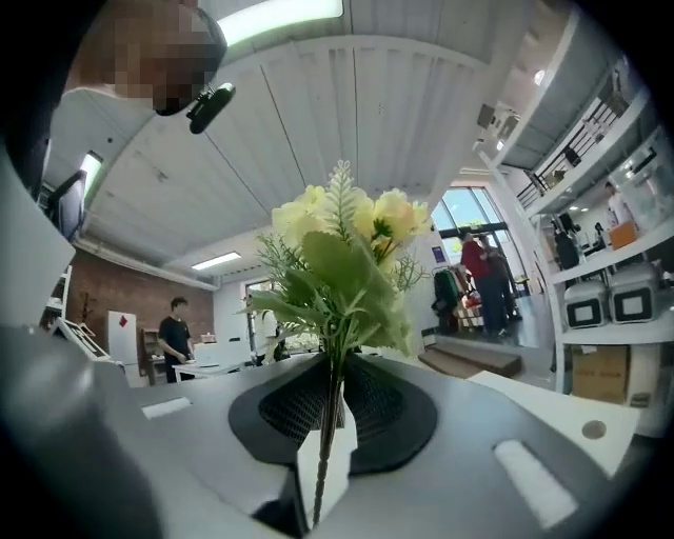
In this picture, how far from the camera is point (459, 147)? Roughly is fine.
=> Estimated at 1.3 m.
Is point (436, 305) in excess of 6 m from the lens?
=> no
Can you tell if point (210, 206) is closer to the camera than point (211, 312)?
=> yes
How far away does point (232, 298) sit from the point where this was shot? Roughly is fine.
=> Somewhere near 4.1 m.
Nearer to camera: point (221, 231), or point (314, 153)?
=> Point (314, 153).
